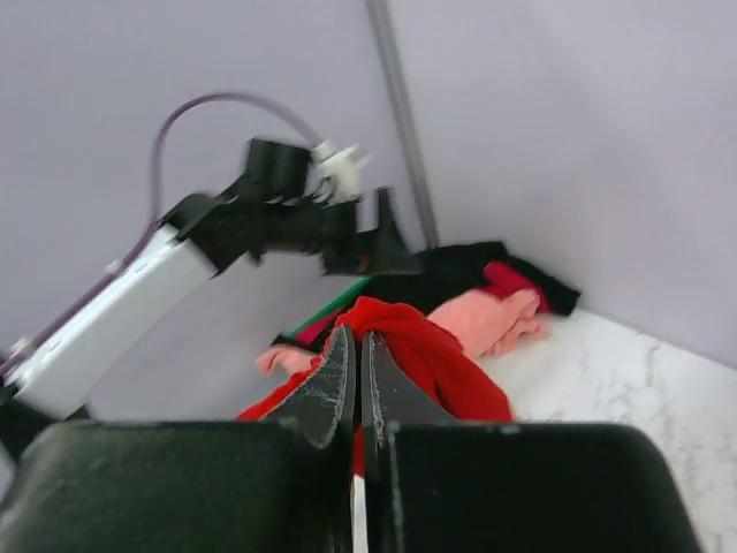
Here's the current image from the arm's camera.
depth at point (503, 369): 31.7 inches
depth at point (33, 282): 25.1 inches
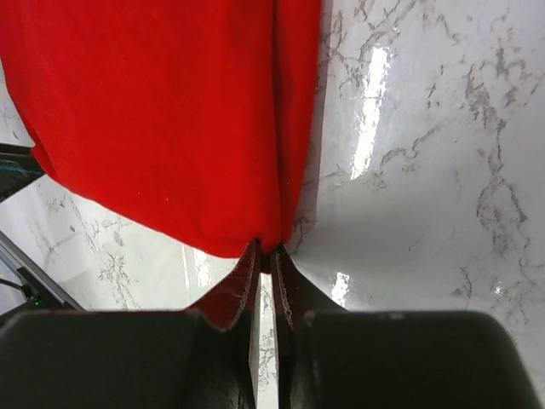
depth at point (218, 37): 4.3 inches
depth at point (428, 141): 3.8 inches
